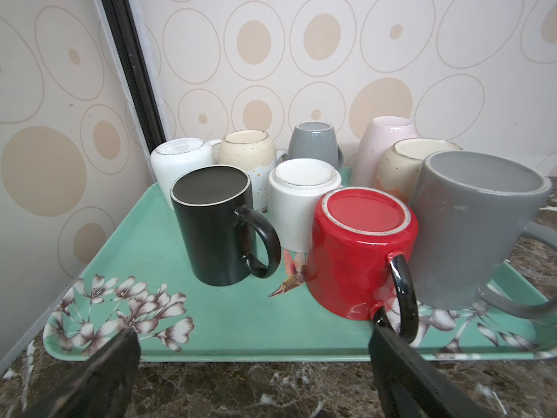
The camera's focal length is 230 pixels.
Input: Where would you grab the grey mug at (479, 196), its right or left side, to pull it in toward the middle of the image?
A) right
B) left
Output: B
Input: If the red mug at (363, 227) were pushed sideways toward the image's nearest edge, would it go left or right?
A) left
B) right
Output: B
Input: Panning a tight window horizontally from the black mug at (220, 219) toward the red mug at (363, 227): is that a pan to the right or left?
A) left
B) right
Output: B
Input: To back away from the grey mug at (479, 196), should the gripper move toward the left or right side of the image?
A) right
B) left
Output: B
